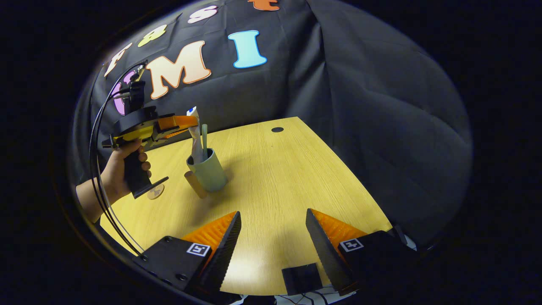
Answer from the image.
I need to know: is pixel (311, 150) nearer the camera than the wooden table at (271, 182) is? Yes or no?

No

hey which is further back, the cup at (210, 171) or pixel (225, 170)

The more distant is pixel (225, 170).

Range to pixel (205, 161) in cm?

I'd say 28.0 cm.

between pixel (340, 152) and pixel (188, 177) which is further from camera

Pixel (340, 152).

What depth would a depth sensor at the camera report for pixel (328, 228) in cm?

Maybe 9.7 cm.

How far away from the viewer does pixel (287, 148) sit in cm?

That's 45.8 cm.

